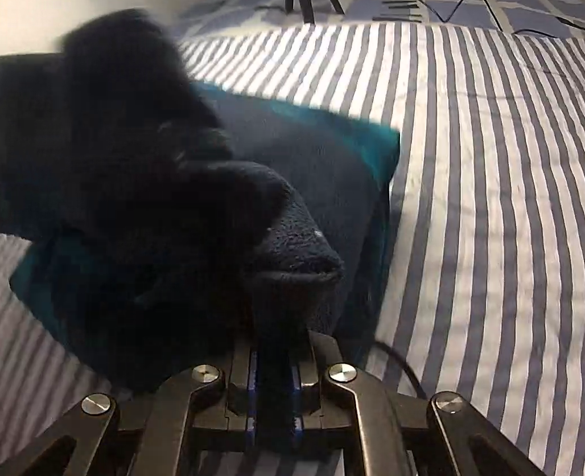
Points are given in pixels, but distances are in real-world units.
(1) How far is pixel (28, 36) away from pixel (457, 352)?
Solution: Roughly 805 millimetres
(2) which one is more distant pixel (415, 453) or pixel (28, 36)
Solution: Pixel (28, 36)
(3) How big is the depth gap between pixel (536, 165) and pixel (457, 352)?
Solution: Roughly 54 millimetres
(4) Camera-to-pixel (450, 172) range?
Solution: Roughly 248 millimetres
